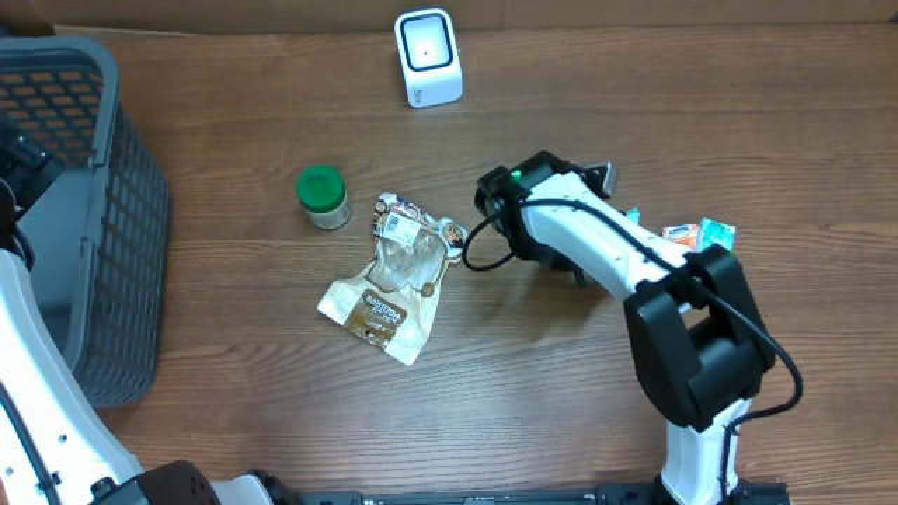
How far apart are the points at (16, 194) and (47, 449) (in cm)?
29.7
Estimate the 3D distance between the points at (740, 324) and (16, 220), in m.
0.626
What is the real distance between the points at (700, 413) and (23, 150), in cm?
63.3
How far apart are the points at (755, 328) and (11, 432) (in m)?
0.515
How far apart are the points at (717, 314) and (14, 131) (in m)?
0.645
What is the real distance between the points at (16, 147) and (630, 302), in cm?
55.9
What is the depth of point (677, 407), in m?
0.503
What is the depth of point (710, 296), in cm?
53.0
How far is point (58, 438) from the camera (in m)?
0.383
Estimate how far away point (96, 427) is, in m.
0.413
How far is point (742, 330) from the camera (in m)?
0.496
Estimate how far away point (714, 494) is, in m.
0.644
